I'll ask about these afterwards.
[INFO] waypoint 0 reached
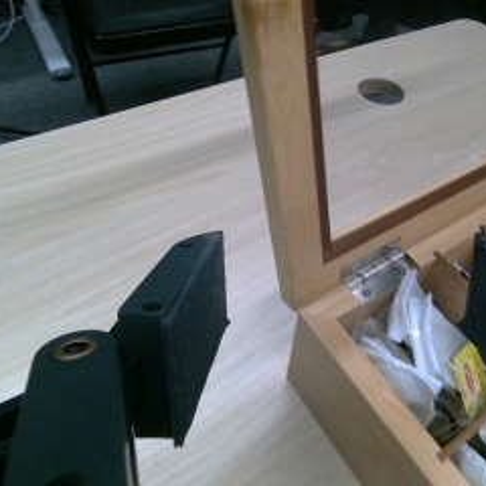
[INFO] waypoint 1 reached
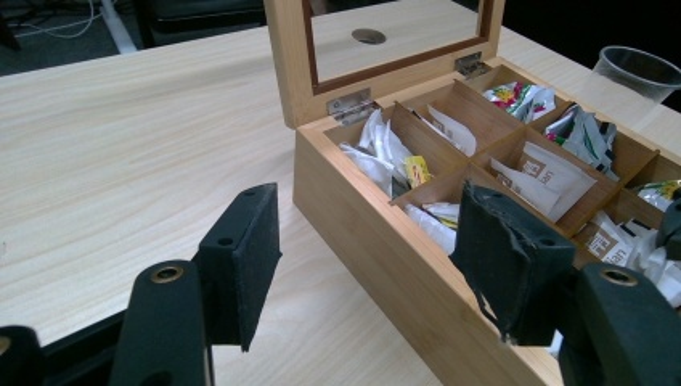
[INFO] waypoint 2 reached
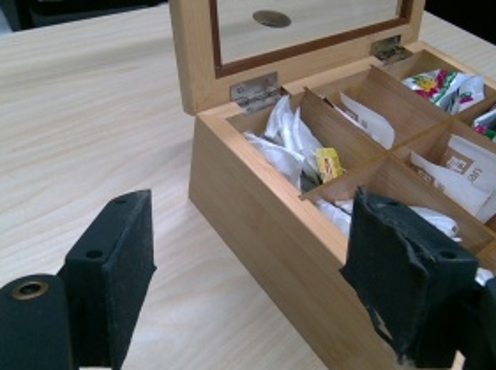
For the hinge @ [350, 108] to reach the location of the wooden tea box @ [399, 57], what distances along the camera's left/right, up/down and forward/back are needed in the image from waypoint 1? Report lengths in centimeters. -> right: 3.7, up: 4.4 and forward: 2.1
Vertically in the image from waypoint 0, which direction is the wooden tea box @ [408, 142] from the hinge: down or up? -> up
